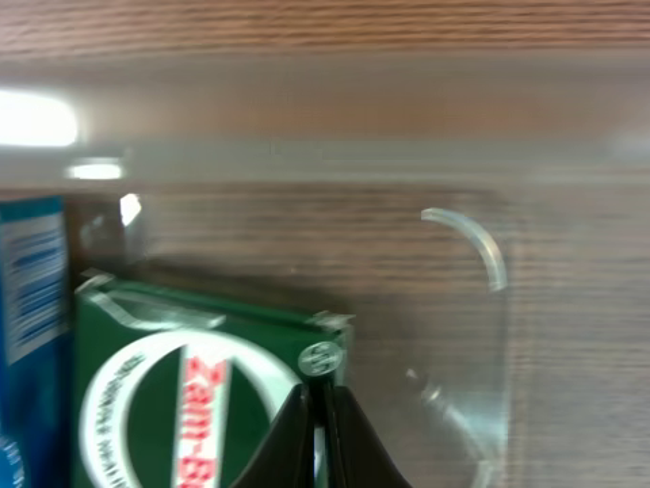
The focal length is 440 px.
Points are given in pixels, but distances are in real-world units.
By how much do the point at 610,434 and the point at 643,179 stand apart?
78 millimetres

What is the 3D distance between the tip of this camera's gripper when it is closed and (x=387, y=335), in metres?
0.040

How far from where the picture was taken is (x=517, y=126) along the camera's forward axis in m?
0.121

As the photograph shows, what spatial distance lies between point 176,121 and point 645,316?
0.147 metres

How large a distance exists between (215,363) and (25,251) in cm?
5.3

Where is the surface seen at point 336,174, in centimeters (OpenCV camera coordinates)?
(0.3, -2.0, 12.3)

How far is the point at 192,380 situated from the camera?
100mm

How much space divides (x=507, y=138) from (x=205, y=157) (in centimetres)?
8.4

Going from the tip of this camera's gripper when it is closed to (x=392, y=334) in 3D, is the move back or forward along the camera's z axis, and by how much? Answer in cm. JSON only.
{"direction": "forward", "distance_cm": 3.5}

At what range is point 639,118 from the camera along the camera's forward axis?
0.392 feet

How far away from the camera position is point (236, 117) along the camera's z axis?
0.399ft

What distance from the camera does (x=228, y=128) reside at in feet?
0.401

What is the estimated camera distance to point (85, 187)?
0.126m

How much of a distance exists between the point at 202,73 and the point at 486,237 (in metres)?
0.092

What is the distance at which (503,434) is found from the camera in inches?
5.31

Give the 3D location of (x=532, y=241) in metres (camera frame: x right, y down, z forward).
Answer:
(0.060, -0.001, 0.125)

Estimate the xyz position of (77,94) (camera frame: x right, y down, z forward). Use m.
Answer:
(-0.069, -0.042, 0.122)

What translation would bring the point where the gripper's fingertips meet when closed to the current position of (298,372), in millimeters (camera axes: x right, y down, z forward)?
(-7, -6, 4)

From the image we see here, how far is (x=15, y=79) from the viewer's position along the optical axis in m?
0.122

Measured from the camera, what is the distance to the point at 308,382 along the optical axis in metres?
0.098

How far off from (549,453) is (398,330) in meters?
0.063

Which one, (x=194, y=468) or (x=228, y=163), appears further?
(x=228, y=163)

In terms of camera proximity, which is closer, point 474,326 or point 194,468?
point 194,468

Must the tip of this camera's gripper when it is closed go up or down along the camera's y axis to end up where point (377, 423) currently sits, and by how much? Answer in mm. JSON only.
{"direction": "down", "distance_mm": 21}

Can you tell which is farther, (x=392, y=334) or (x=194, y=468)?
(x=392, y=334)
